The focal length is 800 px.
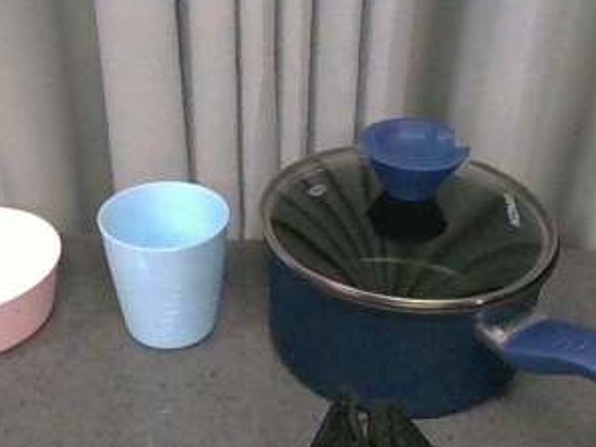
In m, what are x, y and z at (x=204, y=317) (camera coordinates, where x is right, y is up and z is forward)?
(-0.057, -0.057, 0.484)

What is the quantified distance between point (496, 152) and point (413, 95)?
0.230 feet

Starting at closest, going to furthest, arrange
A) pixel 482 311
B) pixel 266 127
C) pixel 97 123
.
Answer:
pixel 482 311, pixel 266 127, pixel 97 123

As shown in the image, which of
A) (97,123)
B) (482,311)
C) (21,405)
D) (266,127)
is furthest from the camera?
(97,123)

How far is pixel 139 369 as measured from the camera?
1.553 ft

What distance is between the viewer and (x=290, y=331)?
1.486 ft

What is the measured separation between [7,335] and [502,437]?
0.291m

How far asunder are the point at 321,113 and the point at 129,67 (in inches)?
5.02

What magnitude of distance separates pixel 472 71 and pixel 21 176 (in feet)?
1.059

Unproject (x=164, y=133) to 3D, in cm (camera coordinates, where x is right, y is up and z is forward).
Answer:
(-9.1, 6.0, 54.2)

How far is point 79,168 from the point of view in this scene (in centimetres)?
59.7

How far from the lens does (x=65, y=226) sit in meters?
0.606

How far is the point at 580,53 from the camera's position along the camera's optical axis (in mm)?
565

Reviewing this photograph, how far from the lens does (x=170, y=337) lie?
479 mm

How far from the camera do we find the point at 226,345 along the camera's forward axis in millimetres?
495

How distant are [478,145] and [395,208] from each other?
0.138 metres

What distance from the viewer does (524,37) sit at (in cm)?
51.4

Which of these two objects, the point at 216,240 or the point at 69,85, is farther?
the point at 69,85

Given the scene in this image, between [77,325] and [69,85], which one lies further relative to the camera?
[69,85]

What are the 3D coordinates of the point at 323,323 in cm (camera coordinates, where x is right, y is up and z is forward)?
(1.3, -5.3, 42.6)

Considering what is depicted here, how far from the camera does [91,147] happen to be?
1.926 ft

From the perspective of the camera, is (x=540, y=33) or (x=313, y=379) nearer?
(x=313, y=379)

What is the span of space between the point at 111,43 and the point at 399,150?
201 mm
